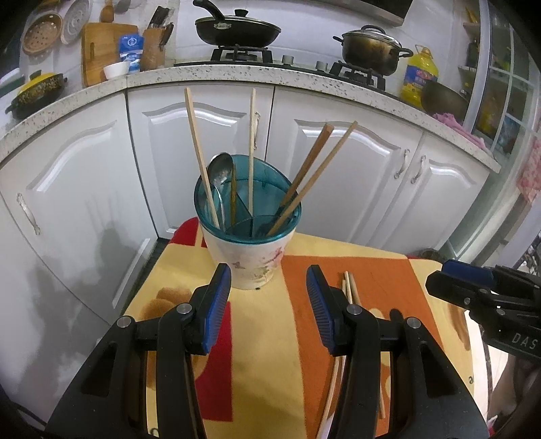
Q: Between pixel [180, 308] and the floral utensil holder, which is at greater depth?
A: The floral utensil holder is deeper.
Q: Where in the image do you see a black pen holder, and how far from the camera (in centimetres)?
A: I can't find the black pen holder in this picture.
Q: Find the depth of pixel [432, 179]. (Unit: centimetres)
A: Roughly 53.2cm.
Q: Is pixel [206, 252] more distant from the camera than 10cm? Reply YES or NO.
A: YES
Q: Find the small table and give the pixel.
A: [257, 388]
